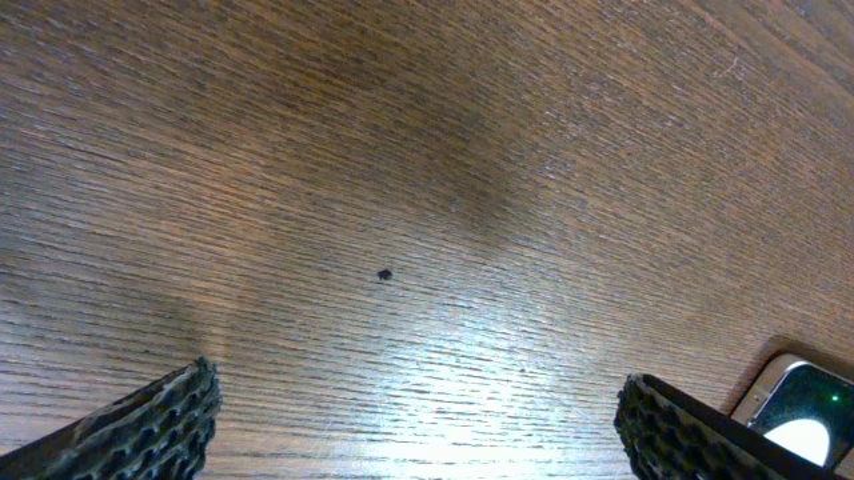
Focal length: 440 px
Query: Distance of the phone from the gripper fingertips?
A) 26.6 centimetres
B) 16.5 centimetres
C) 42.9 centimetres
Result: B) 16.5 centimetres
